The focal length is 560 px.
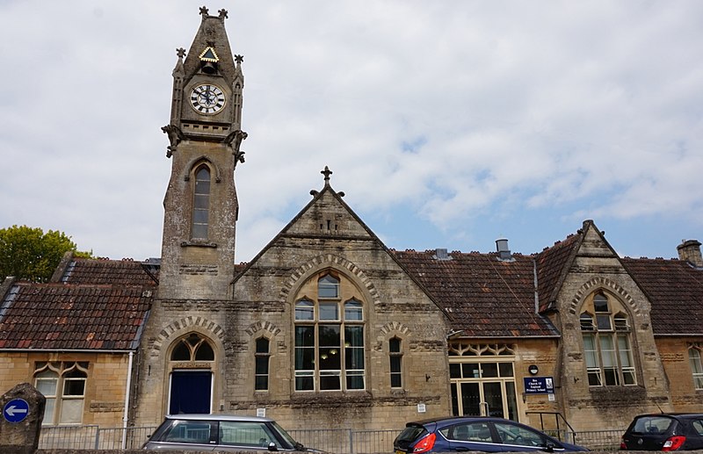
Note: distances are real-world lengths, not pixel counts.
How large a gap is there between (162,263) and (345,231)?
20.5ft

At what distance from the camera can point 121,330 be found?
1720 cm

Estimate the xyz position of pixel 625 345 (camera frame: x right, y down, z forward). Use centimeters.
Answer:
(1054, 457, 2161)

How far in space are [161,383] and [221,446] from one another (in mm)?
6837

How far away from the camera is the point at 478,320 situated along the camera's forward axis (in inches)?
821

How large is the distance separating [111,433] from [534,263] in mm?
18114

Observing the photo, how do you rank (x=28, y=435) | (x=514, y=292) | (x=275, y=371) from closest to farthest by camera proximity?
(x=28, y=435) < (x=275, y=371) < (x=514, y=292)

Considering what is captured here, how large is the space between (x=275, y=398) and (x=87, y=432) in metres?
5.38

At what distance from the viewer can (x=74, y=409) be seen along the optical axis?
16.3 metres

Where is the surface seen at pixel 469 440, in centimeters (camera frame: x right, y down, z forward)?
(242, 436, 1147)

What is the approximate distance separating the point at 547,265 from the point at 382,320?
8.66 metres

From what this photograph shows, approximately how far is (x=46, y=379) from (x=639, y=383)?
20.2 meters

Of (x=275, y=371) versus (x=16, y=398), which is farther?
(x=275, y=371)

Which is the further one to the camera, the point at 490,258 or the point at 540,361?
the point at 490,258

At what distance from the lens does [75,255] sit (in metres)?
37.1

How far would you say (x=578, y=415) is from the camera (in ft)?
64.6

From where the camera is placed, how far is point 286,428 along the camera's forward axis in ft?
56.4

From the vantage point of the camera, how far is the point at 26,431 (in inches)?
356

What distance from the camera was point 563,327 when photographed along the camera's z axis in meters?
20.8

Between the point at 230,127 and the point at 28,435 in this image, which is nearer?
the point at 28,435

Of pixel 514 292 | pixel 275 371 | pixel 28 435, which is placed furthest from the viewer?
pixel 514 292

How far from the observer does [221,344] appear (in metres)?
17.7

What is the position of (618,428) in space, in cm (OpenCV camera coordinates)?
(953, 719, 2006)
